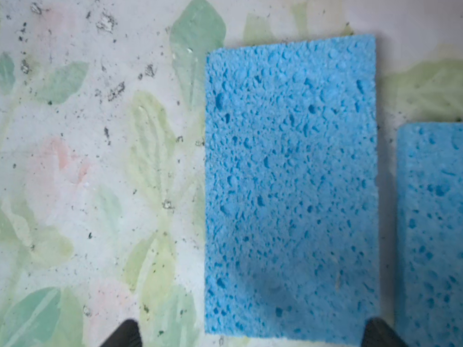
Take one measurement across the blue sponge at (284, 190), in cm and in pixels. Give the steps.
True size ≈ 7.3 cm
Endpoints: (206, 190), (377, 190)
Apparent size = 377 - 206 = 171 px
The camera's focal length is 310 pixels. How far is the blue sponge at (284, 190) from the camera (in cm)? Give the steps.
Depth = focal length × true size / apparent size = 310 × 7.3 / 171 = 13.2 cm
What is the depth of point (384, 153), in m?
0.141
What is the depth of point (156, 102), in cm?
16.3
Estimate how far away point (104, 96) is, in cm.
16.9
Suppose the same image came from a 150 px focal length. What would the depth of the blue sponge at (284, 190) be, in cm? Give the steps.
Depth = focal length × true size / apparent size = 150 × 7.3 / 171 = 6.4 cm
